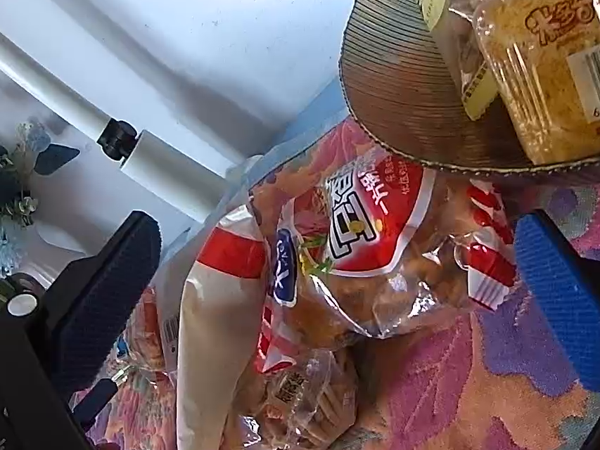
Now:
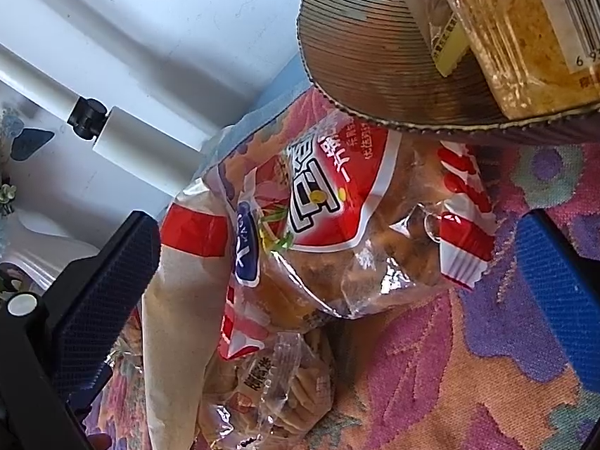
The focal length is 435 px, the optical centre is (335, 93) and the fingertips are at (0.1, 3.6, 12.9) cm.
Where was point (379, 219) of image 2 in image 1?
[413, 247]
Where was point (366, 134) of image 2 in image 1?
[403, 171]
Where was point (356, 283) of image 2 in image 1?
[388, 306]
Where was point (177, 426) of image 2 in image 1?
[205, 435]
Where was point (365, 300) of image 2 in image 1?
[396, 321]
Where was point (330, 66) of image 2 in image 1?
[371, 107]
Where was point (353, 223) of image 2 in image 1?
[388, 251]
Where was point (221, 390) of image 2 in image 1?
[251, 403]
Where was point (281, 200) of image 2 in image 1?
[320, 228]
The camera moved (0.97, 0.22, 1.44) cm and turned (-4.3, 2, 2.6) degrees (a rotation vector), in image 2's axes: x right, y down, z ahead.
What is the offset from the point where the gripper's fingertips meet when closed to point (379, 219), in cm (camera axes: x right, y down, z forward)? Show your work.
In image 1: (413, 247)
Lens distortion: too large to triangulate
Depth ~ 12.5 cm
Right of the camera = (x - centre x) * depth / focal length = (379 - 335) * 12.5 / 435 = 1.3 cm
Down from the camera = (y - centre y) * depth / focal length = (219 - 93) * 12.5 / 435 = 3.6 cm
From the fingertips = (right, down, depth) - fingertips = (1.3, 3.6, 12.5) - (0.1, 3.6, 12.9) = (1.2, 0.0, -0.4) cm
If I closed now, would that point be between the fingertips? yes
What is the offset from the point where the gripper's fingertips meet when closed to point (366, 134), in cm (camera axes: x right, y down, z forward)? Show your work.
In image 1: (403, 171)
Lens distortion: small
Without the rotation = (403, 171) rotated by (4.3, -2, -2.6) degrees = (390, 135)
Parallax in x = 390 - 366 = 24 px
Pixels from centre = 390 - 335 = 55 px
Depth = (focal length * move right - pixels from centre * move ahead) / parallax = (435 * 0.97 - 55 * 1.44) / 24 = (421.95 - 79.2) / 24 = 342.75 / 24 = 14.3 cm
Right of the camera = (x - centre x) * depth / focal length = (366 - 335) * 14.3 / 435 = 1.0 cm
Down from the camera = (y - centre y) * depth / focal length = (134 - 93) * 14.3 / 435 = 1.3 cm
From the fingertips = (right, down, depth) - fingertips = (1.0, 1.3, 14.3) - (0.1, 3.6, 12.9) = (0.9, -2.3, 1.4) cm
If I closed now, would that point be between the fingertips? no
